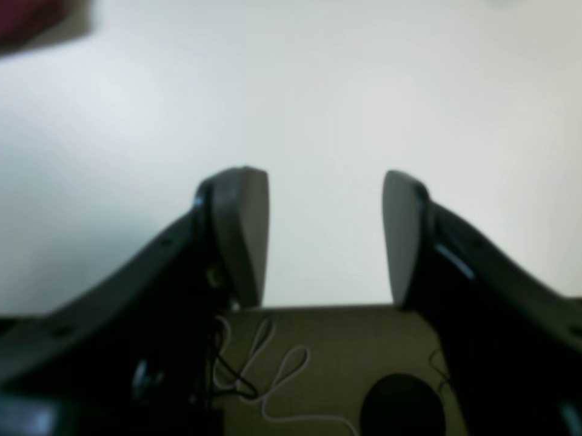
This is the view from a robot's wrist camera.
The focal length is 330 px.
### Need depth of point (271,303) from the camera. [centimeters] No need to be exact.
18 centimeters

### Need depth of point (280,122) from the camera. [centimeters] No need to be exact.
20 centimeters

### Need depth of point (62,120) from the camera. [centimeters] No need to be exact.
19 centimeters

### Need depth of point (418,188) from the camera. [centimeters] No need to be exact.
9 centimeters

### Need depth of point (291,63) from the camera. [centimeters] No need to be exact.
21 centimeters

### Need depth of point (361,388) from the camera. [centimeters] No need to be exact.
82 centimeters

